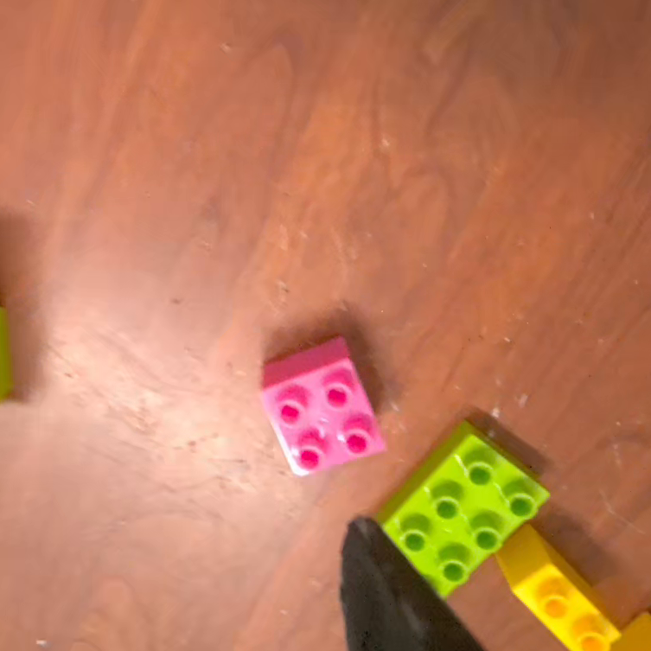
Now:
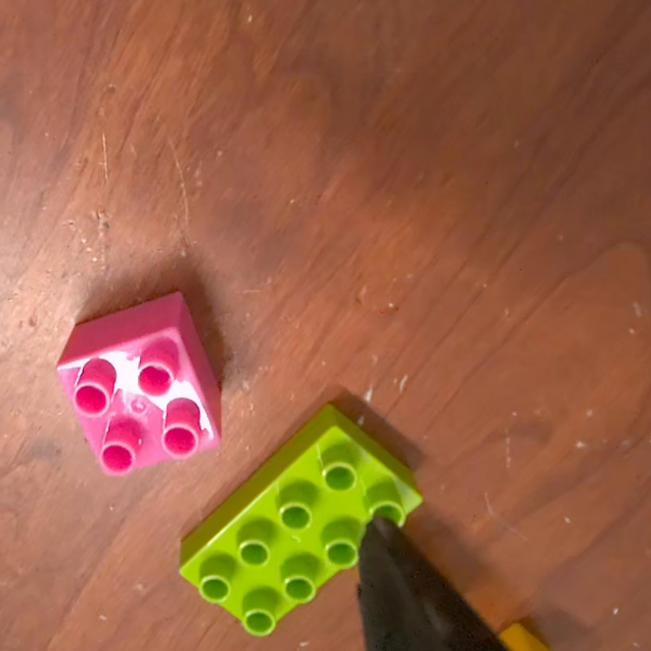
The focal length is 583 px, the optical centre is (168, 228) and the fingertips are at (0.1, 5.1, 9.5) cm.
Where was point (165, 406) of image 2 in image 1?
[345, 418]
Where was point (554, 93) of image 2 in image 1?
[615, 179]
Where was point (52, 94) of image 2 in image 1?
[246, 201]
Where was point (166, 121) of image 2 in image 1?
[328, 214]
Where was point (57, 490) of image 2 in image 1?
[247, 497]
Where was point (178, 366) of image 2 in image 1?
[353, 387]
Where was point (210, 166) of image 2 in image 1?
[362, 244]
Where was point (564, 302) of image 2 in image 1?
[645, 331]
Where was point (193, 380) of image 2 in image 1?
[364, 398]
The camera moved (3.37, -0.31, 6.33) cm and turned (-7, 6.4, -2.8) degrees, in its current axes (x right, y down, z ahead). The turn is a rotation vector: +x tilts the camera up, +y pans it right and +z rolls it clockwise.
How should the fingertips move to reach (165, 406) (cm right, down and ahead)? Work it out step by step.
Same point in image 1: (345, 418)
Lens distortion: small
With the camera's turn undone = (345, 418) rotated by (7, -6.4, 2.8) degrees = (264, 344)
Parallax in x = 264 − 165 = 99 px
Pixels from centre = 264 − 168 = 96 px
Depth = (focal length × move right − pixels from centre × move ahead) ÷ parallax = (583 × 3.37 − 96 × 6.33) ÷ 99 = (1964.71 − 607.68) ÷ 99 = 1357.03 ÷ 99 = 13.7 cm
Right of the camera ≈ -0.1 cm
Down from the camera ≈ 3.9 cm
Offset = (right, down, depth) − fingertips = (-0.1, 3.9, 13.7) − (0.1, 5.1, 9.5) = (-0.2, -1.2, 4.2) cm
Is that point where the fingertips would close? no
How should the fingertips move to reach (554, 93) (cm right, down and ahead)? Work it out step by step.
Same point in image 1: (615, 179)
Lens distortion: small, but non-square pixels can throw off triangulation
Depth by eye ≈ 12.9 cm
Right of the camera ≈ 8.6 cm
Down from the camera ≈ -2.8 cm
Offset = (right, down, depth) − fingertips = (8.6, -2.8, 12.9) − (0.1, 5.1, 9.5) = (8.5, -7.9, 3.4) cm
Is that point where the fingertips would close? no
